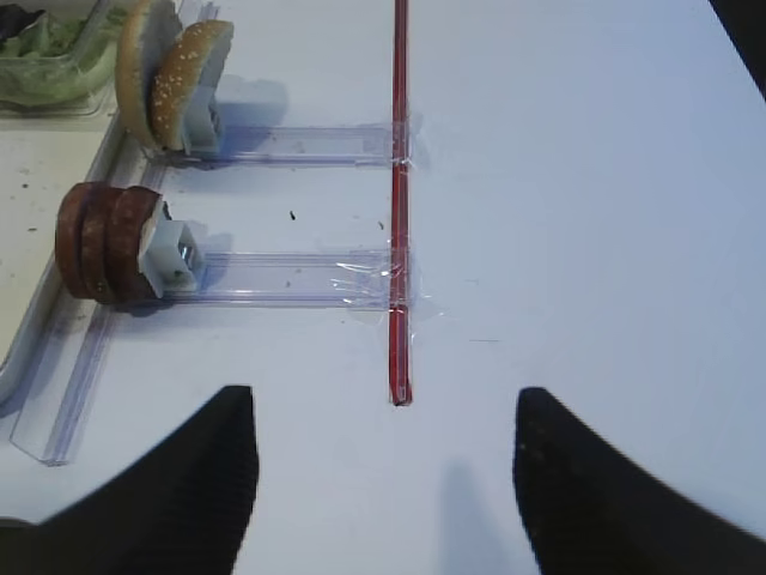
From the camera, how far is the red strip at pixel x=400, y=386?
1: 160mm
2: 307mm
-> 2
How far do I need to slide sideways to line up with the red strip at pixel x=400, y=386, in mm?
-> Right: 9mm
